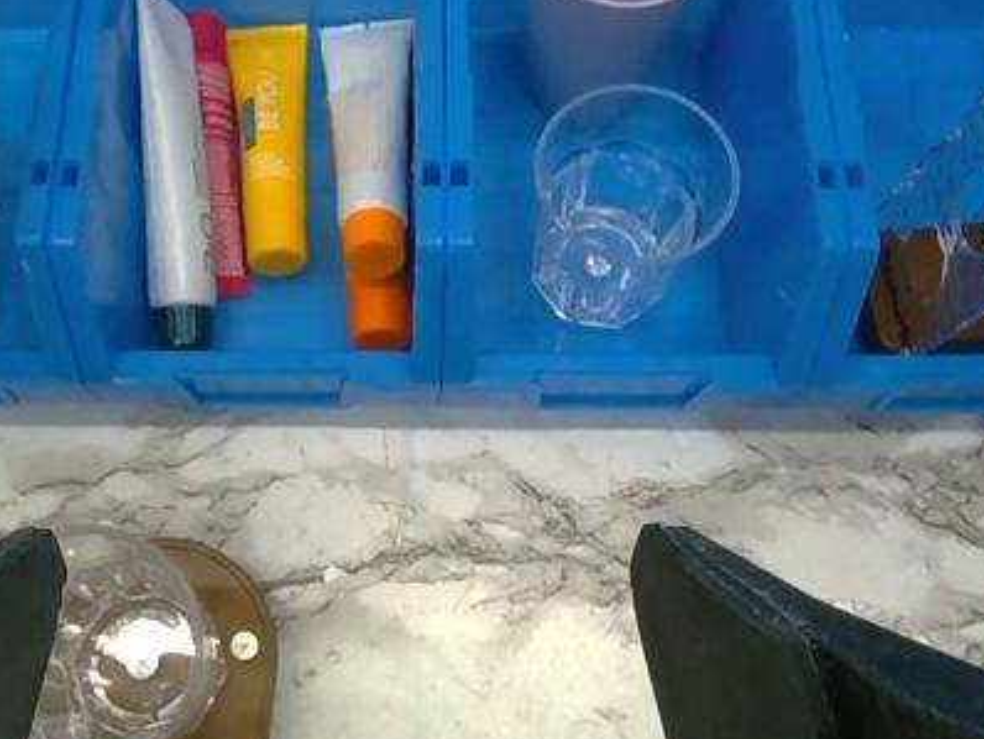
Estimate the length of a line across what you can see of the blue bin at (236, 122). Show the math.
Physical size ≈ 14.8 cm
Edge pixels: (67, 122), (441, 122)
Apparent size = 441 − 67 = 374 px
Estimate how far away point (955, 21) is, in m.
0.507
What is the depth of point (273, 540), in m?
0.446
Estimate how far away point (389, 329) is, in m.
0.443
